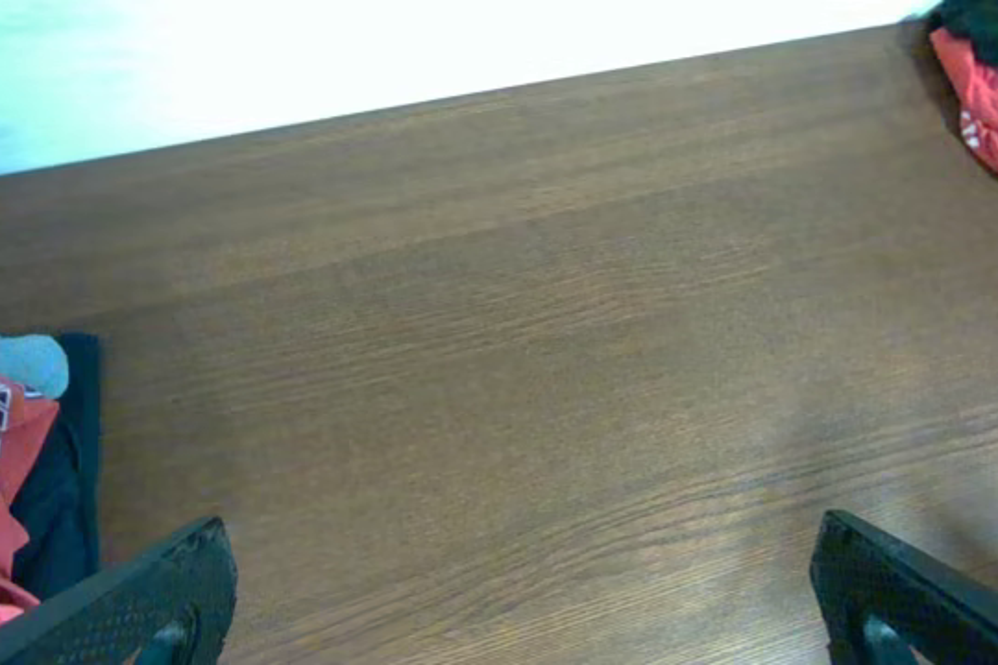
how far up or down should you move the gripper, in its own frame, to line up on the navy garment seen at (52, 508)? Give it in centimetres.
down 17 cm
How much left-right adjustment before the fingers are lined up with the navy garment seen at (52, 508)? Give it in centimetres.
left 27 cm
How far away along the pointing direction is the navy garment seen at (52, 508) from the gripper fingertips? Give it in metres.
roughly 0.19 m
